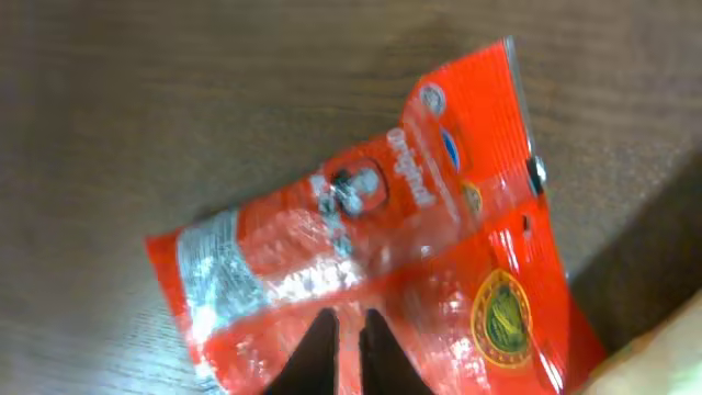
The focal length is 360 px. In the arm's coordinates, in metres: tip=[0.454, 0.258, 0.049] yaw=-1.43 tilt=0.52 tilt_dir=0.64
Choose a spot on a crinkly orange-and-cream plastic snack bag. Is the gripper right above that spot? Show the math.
Crinkly orange-and-cream plastic snack bag: at (406, 234)
Going straight down, the gripper lands at: (366, 303)
Offset right in the image ~ 0.013 m
Offset up in the image ~ 0.023 m
Image right, in the arm's axes = (cos(yaw), sin(yaw)) = (cos(-1.43), sin(-1.43)) = (0.140, -0.990)
Image up, in the arm's axes = (-sin(yaw), cos(yaw)) = (0.990, 0.140)
Move = offset right * image right + offset up * image up = 0.013 * (0.140, -0.990) + 0.023 * (0.990, 0.140) = (0.025, -0.010) m
Goal = tip + move = (0.454, 0.258) + (0.025, -0.010) = (0.479, 0.248) m
Length of the move = sqrt(0.025**2 + (-0.010)**2) = 0.027 m
Lined up (within 0.02 m)? 0.027 >= 0.02, so no
